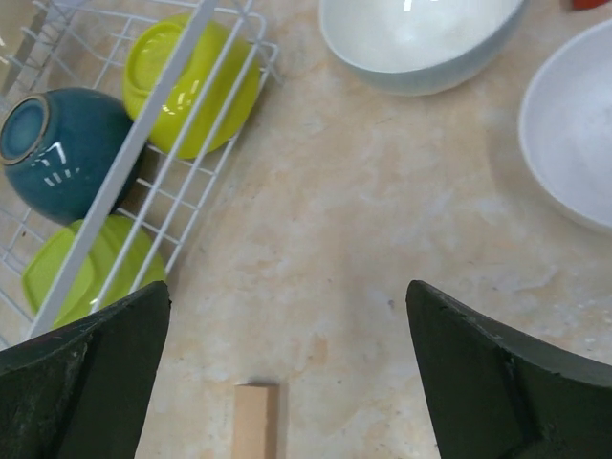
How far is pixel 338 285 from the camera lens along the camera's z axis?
0.911ft

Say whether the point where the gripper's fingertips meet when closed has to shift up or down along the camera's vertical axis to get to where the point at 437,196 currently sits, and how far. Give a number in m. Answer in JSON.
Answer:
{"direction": "up", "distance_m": 0.043}

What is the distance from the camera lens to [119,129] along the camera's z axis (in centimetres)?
32.6

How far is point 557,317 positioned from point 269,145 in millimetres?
228

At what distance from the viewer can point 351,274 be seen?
27.6 cm

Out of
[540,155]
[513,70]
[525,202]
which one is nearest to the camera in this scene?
[540,155]

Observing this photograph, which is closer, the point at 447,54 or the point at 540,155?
the point at 540,155

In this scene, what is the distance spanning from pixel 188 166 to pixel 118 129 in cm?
6.3

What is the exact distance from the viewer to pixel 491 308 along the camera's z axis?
237mm

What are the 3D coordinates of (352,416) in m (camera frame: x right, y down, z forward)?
(0.028, 0.115, 0.252)

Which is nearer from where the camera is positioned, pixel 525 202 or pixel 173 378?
pixel 525 202

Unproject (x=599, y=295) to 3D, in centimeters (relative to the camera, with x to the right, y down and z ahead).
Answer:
(15.5, 3.5, 21.8)

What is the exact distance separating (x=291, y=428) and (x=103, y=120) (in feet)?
0.879

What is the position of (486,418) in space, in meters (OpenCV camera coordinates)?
(0.039, 0.041, 0.089)

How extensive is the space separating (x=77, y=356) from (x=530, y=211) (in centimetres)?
24.1

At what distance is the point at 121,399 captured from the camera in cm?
10.6

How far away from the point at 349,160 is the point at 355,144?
0.040ft

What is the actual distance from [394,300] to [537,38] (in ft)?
0.628

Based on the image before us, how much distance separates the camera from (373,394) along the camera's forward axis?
0.251 m

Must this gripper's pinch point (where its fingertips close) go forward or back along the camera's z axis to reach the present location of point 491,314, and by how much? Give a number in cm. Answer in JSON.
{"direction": "forward", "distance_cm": 8.8}

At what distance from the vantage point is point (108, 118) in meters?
0.324

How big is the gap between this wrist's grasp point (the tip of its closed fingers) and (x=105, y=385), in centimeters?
6.8

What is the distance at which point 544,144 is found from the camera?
0.739 ft

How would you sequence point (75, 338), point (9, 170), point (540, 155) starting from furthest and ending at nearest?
point (9, 170) > point (540, 155) > point (75, 338)

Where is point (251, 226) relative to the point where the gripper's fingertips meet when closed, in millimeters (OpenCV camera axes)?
(-35, -24, 169)

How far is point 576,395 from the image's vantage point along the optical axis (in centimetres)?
6.2

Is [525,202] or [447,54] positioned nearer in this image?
[525,202]
